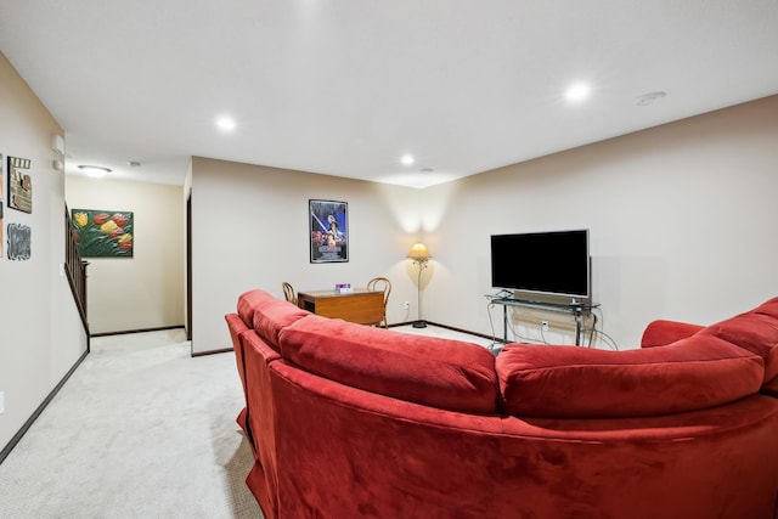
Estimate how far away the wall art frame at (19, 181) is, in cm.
228.8
